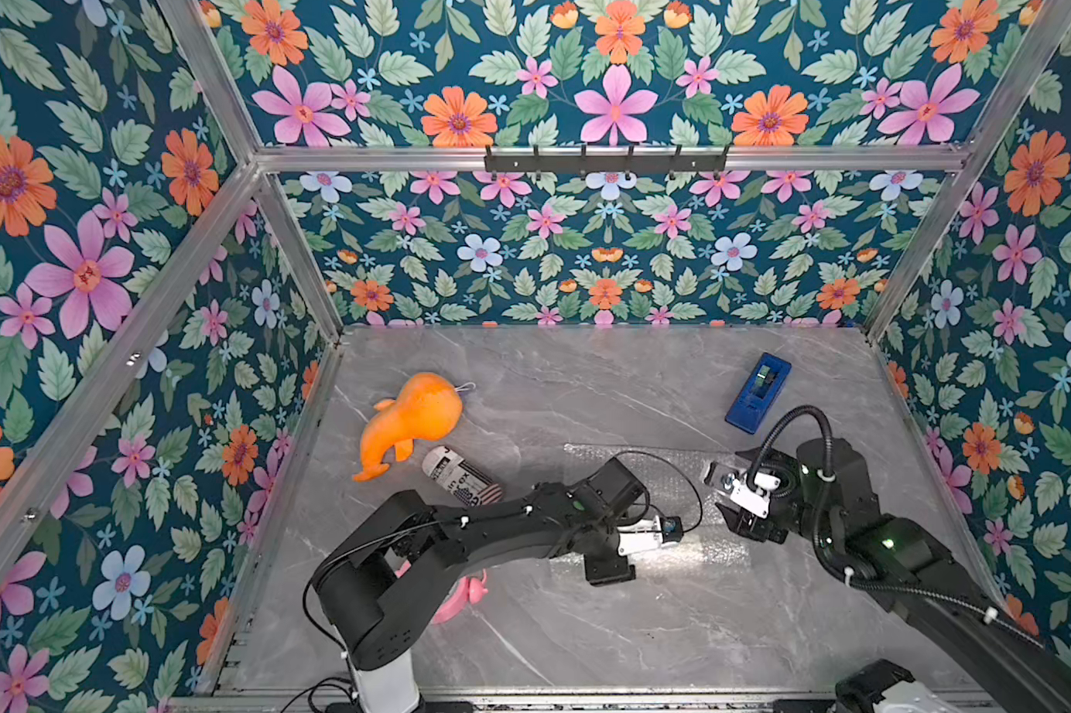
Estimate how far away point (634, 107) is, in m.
0.894
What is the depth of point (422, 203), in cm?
103.1
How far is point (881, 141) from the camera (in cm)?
94.4
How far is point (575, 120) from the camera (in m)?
0.915
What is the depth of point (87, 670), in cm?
66.2
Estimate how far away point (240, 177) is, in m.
0.913
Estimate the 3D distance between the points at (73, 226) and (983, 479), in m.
1.341
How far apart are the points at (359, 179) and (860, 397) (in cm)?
101.9
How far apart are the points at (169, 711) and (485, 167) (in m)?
0.922
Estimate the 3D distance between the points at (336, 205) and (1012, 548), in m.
1.277
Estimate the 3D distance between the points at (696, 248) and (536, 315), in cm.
36.5
